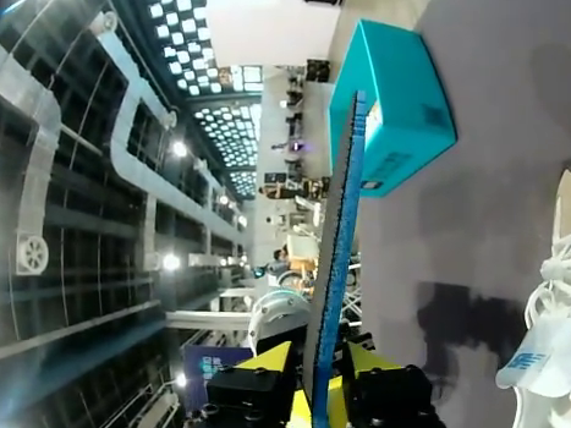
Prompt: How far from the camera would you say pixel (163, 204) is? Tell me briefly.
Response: Relative to the camera, pixel (163, 204) sits at a depth of 676.3 cm.

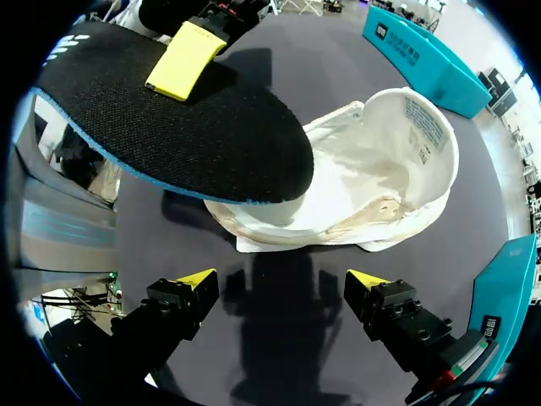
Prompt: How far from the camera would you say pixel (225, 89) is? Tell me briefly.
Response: Relative to the camera, pixel (225, 89) sits at a depth of 6.8 cm.

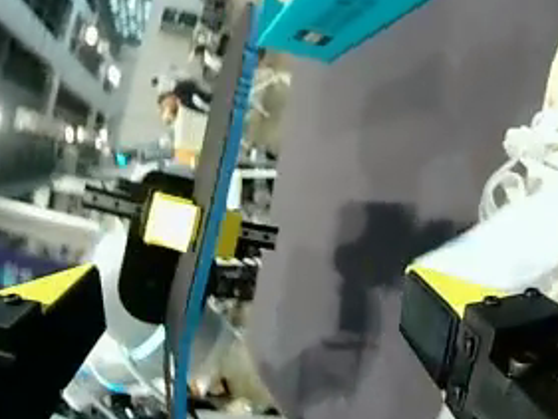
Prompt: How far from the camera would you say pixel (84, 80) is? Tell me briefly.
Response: Relative to the camera, pixel (84, 80) sits at a depth of 703.2 cm.

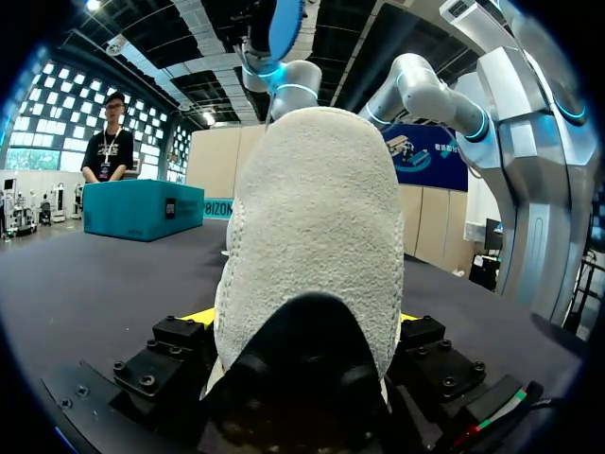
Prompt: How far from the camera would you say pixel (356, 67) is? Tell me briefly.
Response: Relative to the camera, pixel (356, 67) sits at a depth of 404.3 cm.

